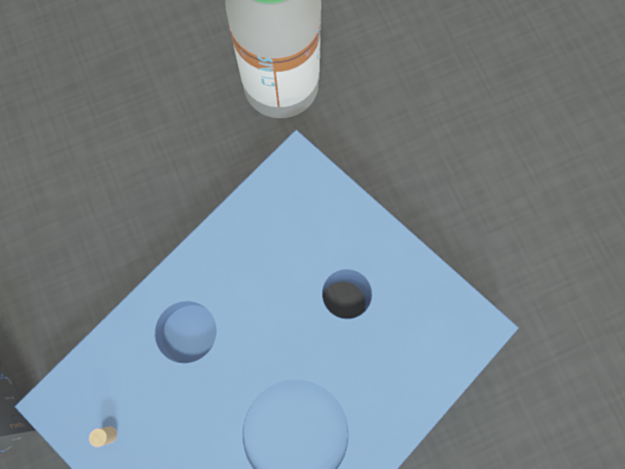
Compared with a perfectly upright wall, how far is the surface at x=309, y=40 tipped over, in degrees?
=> 0°.
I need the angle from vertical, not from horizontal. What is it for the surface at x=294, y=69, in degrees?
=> 0°.
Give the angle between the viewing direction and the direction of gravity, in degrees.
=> 13°.
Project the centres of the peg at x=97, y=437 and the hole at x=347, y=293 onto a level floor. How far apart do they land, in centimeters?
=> 12.3 cm.
